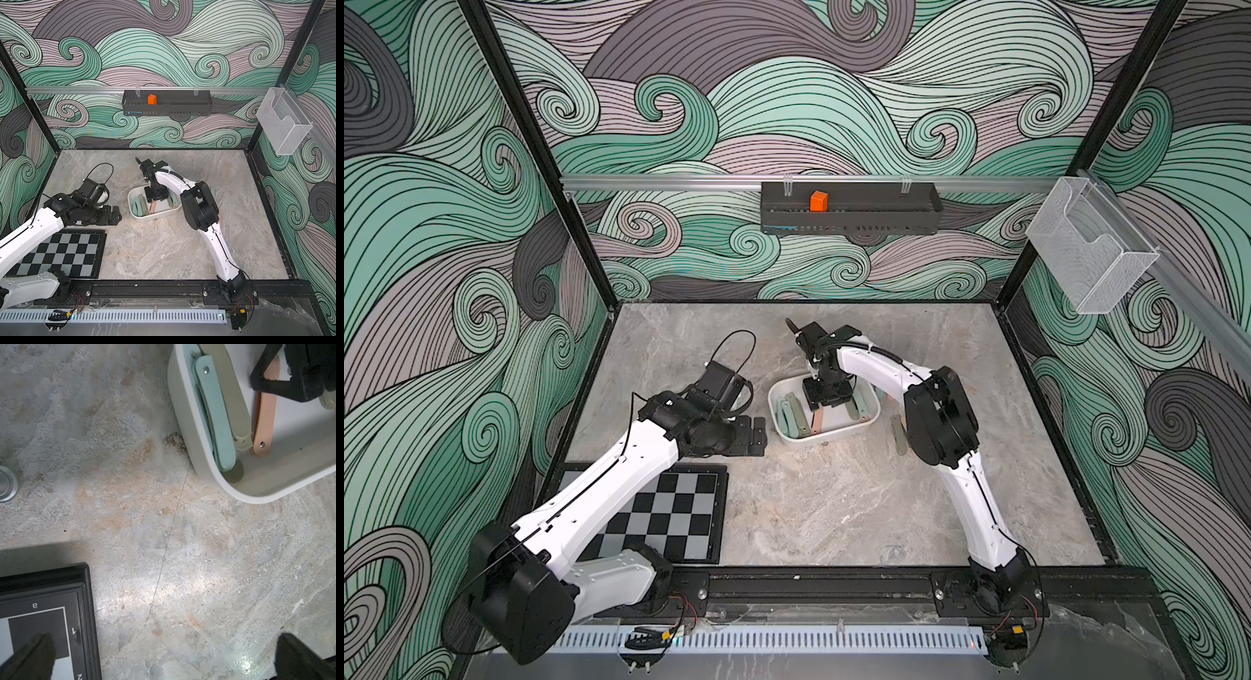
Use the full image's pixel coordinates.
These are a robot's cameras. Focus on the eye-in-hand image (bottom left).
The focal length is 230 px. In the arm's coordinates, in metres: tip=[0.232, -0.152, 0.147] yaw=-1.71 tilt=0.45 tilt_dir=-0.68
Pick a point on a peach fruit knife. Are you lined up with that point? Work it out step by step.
Peach fruit knife: pixel (265, 423)
Where the gripper would land: (128, 556)
Offset right in the picture ≈ 0.140 m
Offset up in the picture ≈ 0.126 m
Picture right, in the arm's axes = (cos(yaw), sin(yaw)) = (cos(-1.71), sin(-1.71)) = (-0.139, -0.990)
Picture up, in the arm's axes = (-sin(yaw), cos(yaw)) = (0.990, -0.139)
Move = offset right × picture right + offset up × picture up = 0.140 × (-0.139, -0.990) + 0.126 × (0.990, -0.139) = (0.105, -0.156) m
Goal = tip + move = (0.232, -0.152) + (0.105, -0.156) = (0.337, -0.308) m
Length of the move = √(0.105² + (-0.156)²) = 0.188 m
Lined up (within 0.02 m)? 0.188 ≥ 0.02, so no
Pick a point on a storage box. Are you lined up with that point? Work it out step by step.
Storage box: pixel (298, 482)
Where the gripper would land: (128, 556)
Offset right in the picture ≈ 0.136 m
Offset up in the picture ≈ 0.067 m
Picture right, in the arm's axes = (cos(yaw), sin(yaw)) = (cos(-1.71), sin(-1.71)) = (-0.139, -0.990)
Picture up, in the arm's axes = (-sin(yaw), cos(yaw)) = (0.990, -0.139)
Move = offset right × picture right + offset up × picture up = 0.136 × (-0.139, -0.990) + 0.067 × (0.990, -0.139) = (0.047, -0.144) m
Goal = tip + move = (0.232, -0.152) + (0.047, -0.144) = (0.279, -0.296) m
Length of the move = √(0.047² + (-0.144)²) = 0.151 m
Lined up (within 0.02 m)? 0.151 ≥ 0.02, so no
